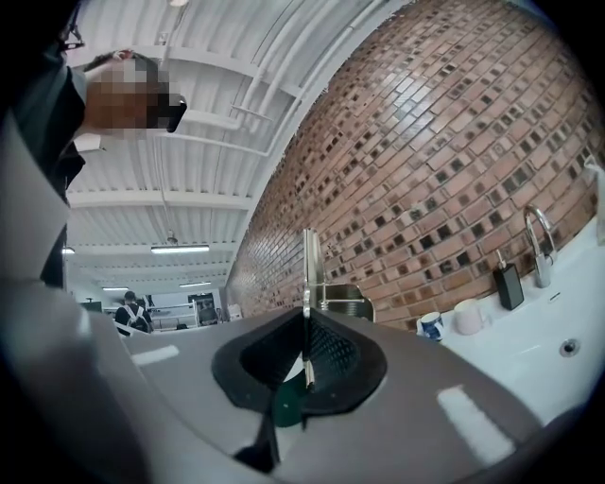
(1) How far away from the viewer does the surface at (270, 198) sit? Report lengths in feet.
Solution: 5.2
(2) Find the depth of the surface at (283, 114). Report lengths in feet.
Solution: 4.5
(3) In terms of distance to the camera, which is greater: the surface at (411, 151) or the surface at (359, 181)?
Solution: surface at (359, 181)
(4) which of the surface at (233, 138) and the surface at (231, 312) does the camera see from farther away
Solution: surface at (231, 312)
